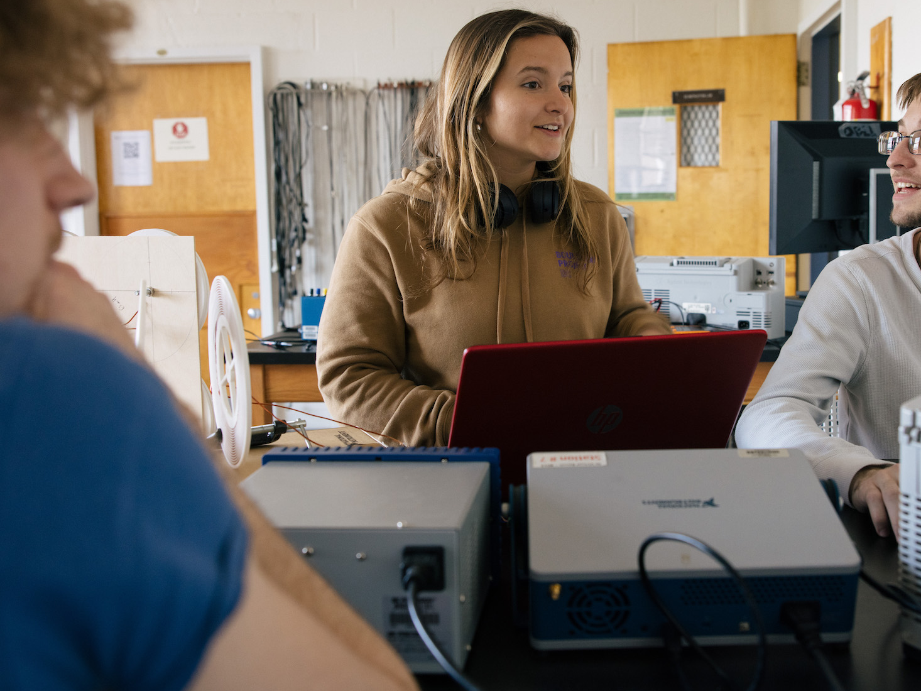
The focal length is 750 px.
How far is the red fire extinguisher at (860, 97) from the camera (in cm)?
285.9
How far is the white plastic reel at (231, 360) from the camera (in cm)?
141.6
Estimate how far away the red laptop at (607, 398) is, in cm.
92.4
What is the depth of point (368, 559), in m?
0.646
